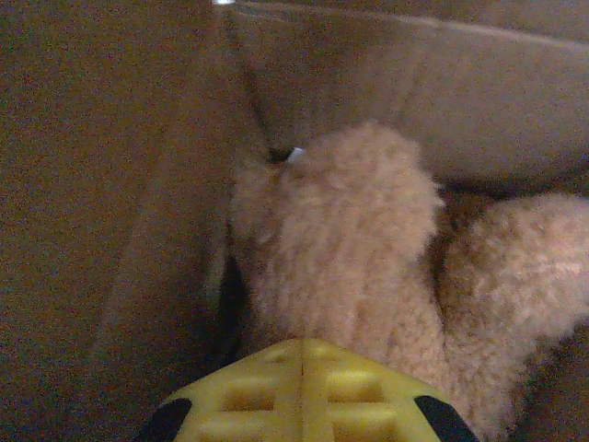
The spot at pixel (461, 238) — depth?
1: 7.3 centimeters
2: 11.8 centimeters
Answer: 2
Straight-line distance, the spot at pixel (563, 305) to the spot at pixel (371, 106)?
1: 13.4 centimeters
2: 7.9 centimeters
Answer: 2
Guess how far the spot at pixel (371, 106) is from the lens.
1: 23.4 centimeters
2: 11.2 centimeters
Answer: 2
